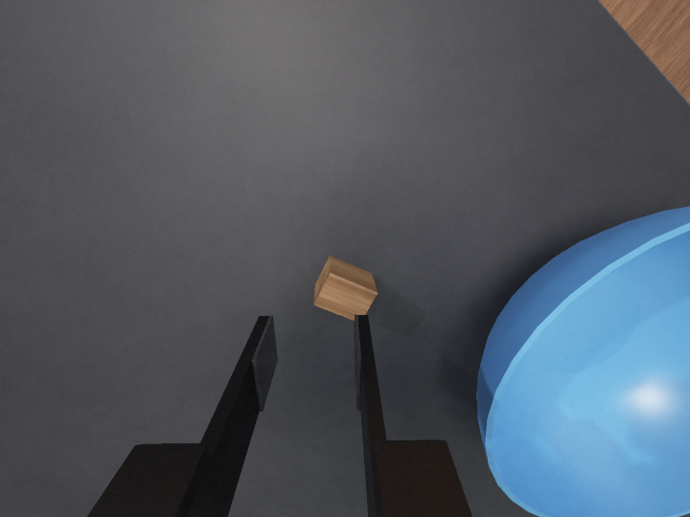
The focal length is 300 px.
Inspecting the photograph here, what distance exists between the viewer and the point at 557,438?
0.643 ft

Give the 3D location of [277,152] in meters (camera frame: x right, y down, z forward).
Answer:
(-0.033, -0.052, 0.146)

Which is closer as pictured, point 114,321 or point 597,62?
point 597,62

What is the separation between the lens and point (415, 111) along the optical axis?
0.469 ft

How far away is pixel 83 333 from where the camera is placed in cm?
17.7

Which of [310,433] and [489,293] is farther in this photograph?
[310,433]

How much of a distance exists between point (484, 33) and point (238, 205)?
14.0 centimetres

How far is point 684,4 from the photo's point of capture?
0.775 m

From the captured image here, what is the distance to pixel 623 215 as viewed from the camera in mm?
169

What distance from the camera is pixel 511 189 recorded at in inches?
6.27

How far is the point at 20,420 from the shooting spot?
0.198 metres

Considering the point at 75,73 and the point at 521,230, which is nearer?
the point at 75,73

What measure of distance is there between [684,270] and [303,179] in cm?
22.0

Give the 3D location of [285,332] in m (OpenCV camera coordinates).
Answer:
(-0.037, 0.046, 0.184)

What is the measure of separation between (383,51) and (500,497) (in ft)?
1.137

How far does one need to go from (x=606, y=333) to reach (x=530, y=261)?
7.9cm

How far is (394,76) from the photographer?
0.137 meters

